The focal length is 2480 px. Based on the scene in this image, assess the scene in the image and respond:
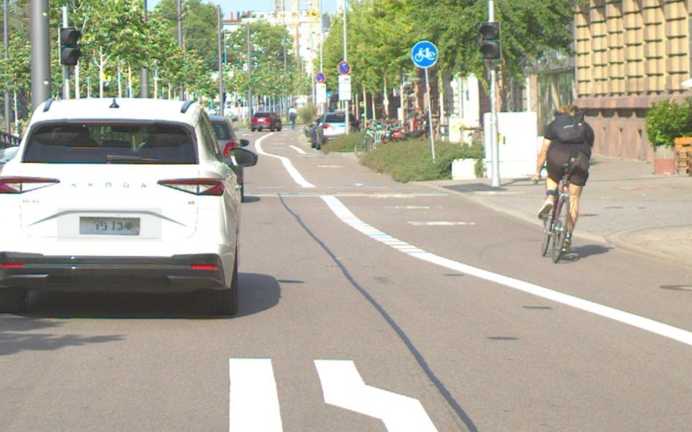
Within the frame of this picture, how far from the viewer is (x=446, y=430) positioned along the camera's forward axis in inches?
472

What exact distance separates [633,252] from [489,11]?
29611 mm

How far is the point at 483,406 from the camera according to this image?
13.0 meters

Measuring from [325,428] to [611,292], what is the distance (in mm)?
9699

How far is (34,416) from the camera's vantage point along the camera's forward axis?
12241mm

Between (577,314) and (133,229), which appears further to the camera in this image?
(577,314)

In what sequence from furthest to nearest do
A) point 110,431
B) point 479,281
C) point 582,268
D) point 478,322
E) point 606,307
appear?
point 582,268
point 479,281
point 606,307
point 478,322
point 110,431

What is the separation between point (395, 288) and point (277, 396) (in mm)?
8086

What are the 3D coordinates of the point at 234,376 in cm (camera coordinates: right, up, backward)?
(-64, -91, -1417)

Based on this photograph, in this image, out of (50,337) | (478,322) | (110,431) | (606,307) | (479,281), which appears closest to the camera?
(110,431)

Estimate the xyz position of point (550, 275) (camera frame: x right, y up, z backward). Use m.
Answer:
(1.89, -0.55, -23.05)

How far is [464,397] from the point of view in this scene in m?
13.4

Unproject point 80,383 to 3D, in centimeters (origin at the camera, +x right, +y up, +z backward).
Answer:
(-147, -93, -1372)

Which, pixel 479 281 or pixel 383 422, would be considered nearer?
pixel 383 422

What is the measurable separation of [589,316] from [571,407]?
5.81 metres

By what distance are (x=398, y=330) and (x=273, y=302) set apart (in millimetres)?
2441

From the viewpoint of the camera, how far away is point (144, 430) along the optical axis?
38.3 feet

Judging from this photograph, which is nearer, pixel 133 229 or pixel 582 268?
pixel 133 229

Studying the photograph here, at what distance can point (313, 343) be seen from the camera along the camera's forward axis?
53.5 feet

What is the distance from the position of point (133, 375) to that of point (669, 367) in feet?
10.9

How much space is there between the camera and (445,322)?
59.0 feet

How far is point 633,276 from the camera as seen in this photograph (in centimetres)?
2313

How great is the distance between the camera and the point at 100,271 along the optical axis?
1670 centimetres
